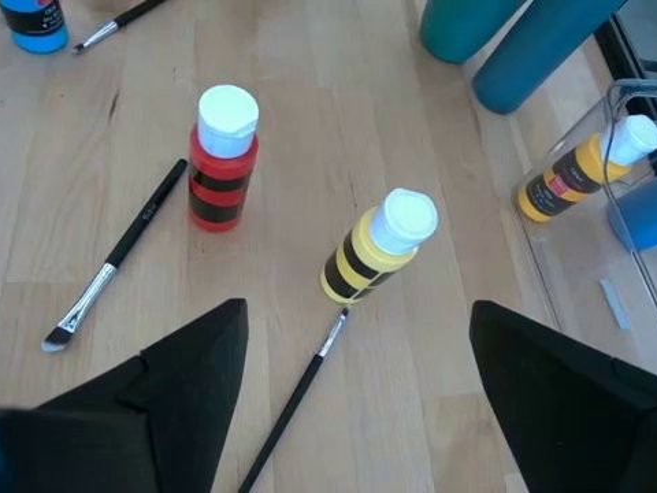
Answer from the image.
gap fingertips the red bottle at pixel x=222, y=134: 124 mm.
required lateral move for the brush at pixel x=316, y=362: Left.
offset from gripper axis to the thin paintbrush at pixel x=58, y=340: 146 mm left, then 71 mm down.
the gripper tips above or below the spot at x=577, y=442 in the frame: Above.
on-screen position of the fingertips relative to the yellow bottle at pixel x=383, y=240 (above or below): Below.
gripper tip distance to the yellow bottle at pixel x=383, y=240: 106 mm.
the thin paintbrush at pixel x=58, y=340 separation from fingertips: 190 mm.
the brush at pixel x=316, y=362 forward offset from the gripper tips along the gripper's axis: 124 mm.
